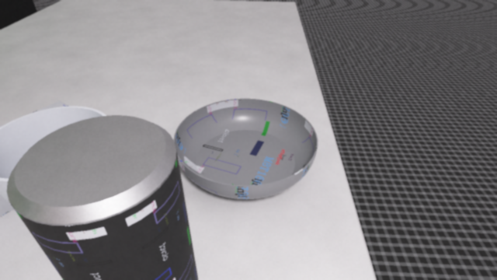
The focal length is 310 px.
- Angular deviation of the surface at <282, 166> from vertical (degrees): 90°
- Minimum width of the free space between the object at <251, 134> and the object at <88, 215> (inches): 2 inches
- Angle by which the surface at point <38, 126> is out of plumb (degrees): 6°
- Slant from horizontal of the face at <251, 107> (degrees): 78°
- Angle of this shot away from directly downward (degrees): 52°
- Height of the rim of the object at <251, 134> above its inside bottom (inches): 1 inch
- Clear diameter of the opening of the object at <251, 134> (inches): 5 inches
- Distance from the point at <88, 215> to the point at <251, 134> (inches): 9 inches
